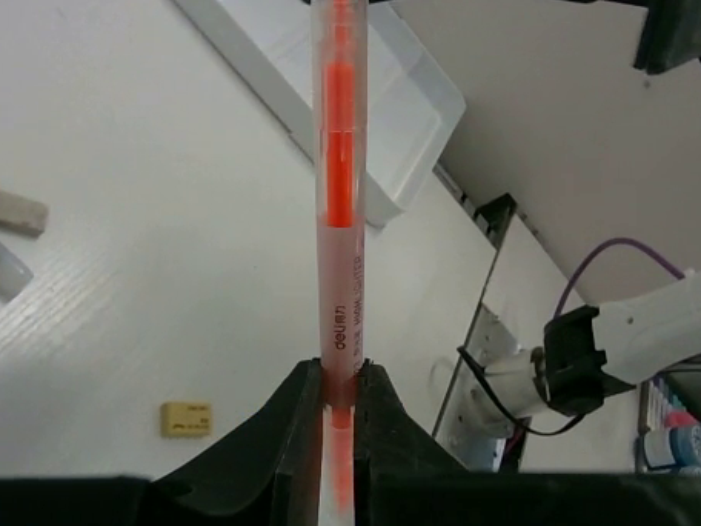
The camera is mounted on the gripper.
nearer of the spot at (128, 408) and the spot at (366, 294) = The spot at (128, 408).
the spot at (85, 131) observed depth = 18 in.
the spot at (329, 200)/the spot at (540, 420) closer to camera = The spot at (329, 200).
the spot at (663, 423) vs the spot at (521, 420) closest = The spot at (521, 420).
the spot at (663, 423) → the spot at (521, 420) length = 15 in.
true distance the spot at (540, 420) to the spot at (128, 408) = 20 in.
